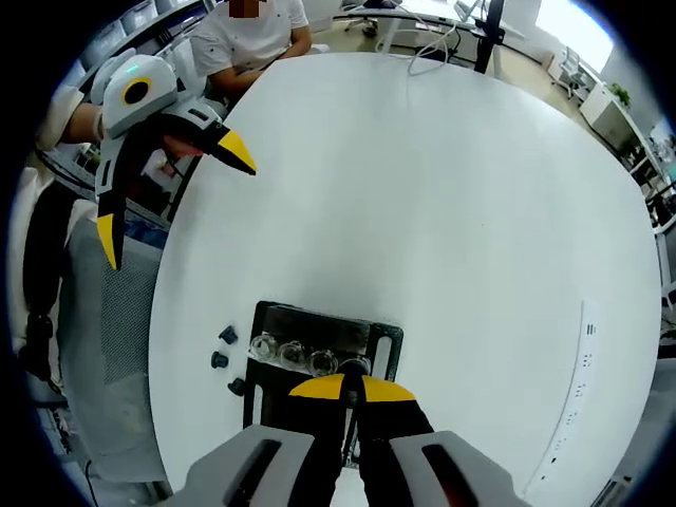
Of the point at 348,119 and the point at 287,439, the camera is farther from the point at 348,119.
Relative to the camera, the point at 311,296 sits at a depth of 8.0in.
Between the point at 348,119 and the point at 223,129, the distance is 6.5in.
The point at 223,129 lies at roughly 6.0in from the camera.
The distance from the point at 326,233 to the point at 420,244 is 3.6in.
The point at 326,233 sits 8.5in from the camera.
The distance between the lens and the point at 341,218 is 8.6in.
